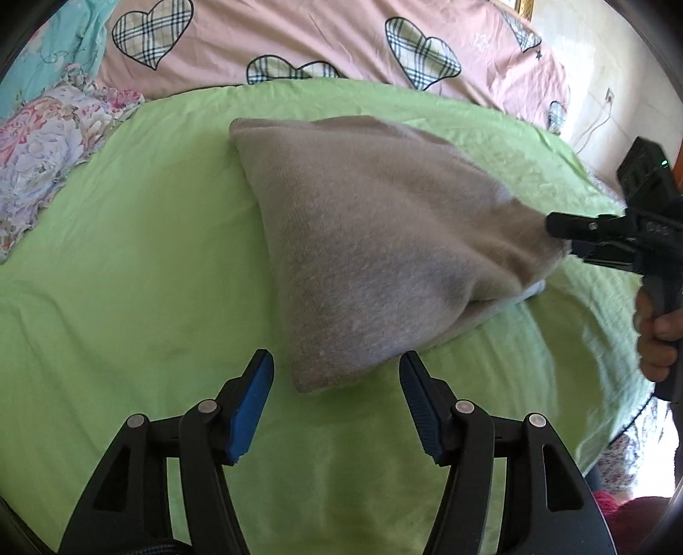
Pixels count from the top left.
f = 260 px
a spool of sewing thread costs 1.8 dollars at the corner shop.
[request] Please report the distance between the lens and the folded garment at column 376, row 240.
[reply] 12.7 cm
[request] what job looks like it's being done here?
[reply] folding a piece of cloth
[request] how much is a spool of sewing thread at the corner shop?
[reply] it costs 1.8 dollars.
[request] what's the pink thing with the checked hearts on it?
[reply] it's a piece of pink fabric bedding with a heart pattern.
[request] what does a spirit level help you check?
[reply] it helps you check whether a surface is perfectly level or upright.
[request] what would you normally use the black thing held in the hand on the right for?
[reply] it's a hand-held gripper, used for grabbing and moving things.
